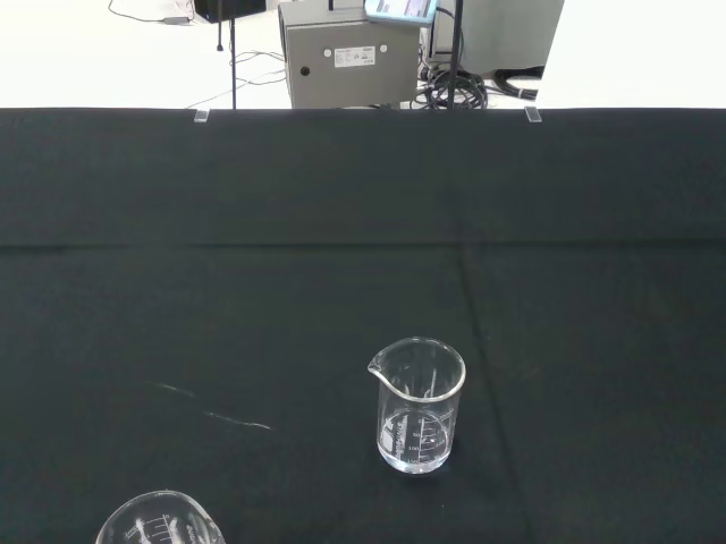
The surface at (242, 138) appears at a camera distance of ninety-nine centimetres.
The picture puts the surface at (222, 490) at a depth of fifty-six centimetres.
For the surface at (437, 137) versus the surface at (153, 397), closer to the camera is the surface at (153, 397).
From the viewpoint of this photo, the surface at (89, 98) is two hundred eighty centimetres away.
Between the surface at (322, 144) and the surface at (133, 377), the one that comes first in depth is the surface at (133, 377).
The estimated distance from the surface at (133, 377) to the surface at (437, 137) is fifty-six centimetres.
